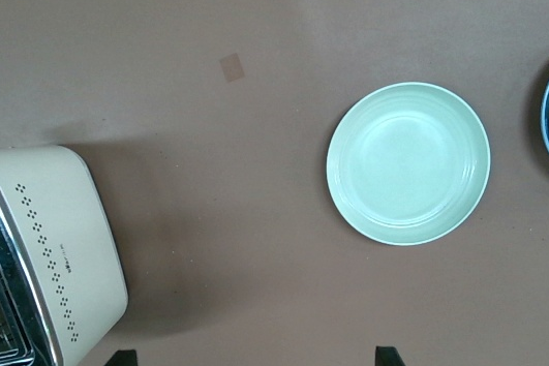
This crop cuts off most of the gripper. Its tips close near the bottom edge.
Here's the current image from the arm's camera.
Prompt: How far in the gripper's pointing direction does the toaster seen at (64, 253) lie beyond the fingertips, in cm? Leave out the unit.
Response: 24.7

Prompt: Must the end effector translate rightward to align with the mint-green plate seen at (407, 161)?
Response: yes

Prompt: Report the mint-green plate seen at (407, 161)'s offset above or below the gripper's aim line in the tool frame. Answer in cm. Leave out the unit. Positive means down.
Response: -8.8

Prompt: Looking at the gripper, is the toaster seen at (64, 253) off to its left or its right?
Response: left

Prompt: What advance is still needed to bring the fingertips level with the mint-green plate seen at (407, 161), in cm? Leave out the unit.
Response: 34.9

